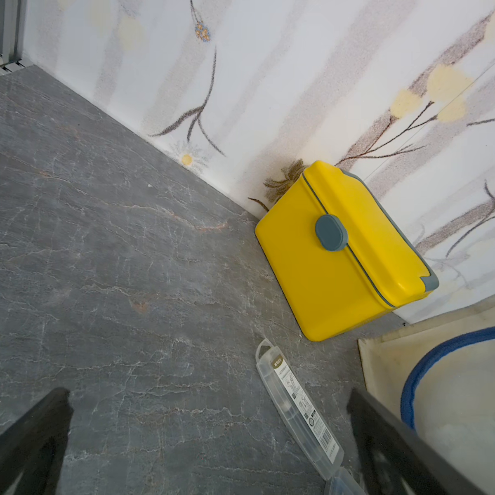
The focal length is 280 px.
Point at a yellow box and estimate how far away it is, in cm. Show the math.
Location: (344, 282)
Opposite edges: (284, 195), (379, 316)
Apparent span = sqrt((379 - 284)**2 + (316 - 195)**2) = 154 px
Physical span ~ 19.8 cm
Depth = focal length * physical span / apparent span = 280 * 19.8 / 154 = 36.0 cm
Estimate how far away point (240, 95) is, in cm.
43.6
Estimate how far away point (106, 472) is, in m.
0.198
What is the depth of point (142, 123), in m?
0.474
